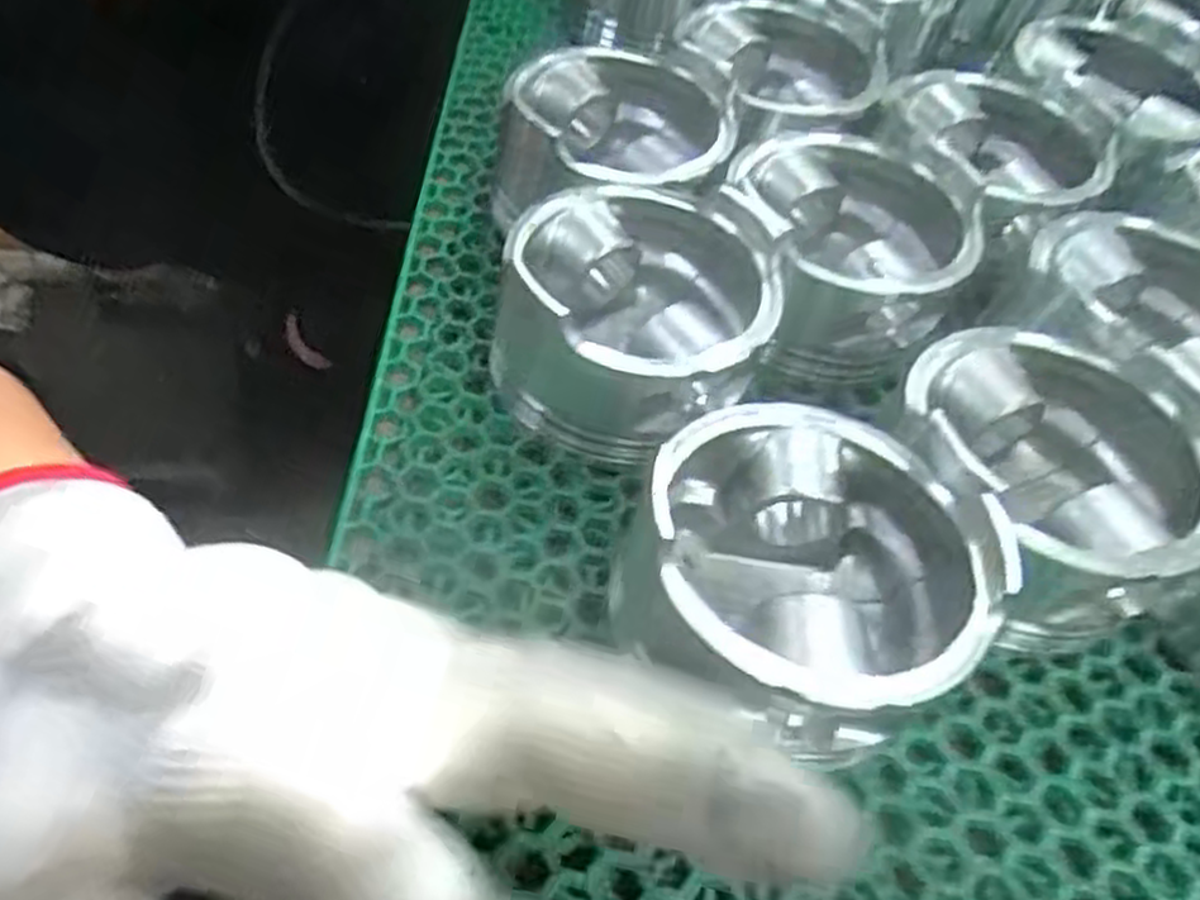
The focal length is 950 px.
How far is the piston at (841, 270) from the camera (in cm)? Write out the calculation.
Edge pixels: (748, 207), (979, 207)
Actual size ~ 7.5 cm
Size in the image = 979 - 748 = 231 px
Depth = focal length * actual size / size in the image = 950 * 7.5 / 231 = 30.8 cm
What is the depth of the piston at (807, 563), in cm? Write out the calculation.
Edge pixels: (647, 471), (971, 674)
Actual size ~ 9.3 cm
Size in the image = sqrt((971 - 647)**2 + (674 - 471)**2) = 382 px
Depth = focal length * actual size / size in the image = 950 * 9.3 / 382 = 23.1 cm
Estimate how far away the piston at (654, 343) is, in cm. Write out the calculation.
Edge pixels: (494, 321), (779, 321)
Actual size ~ 8.6 cm
Size in the image = 779 - 494 = 285 px
Depth = focal length * actual size / size in the image = 950 * 8.6 / 285 = 28.7 cm
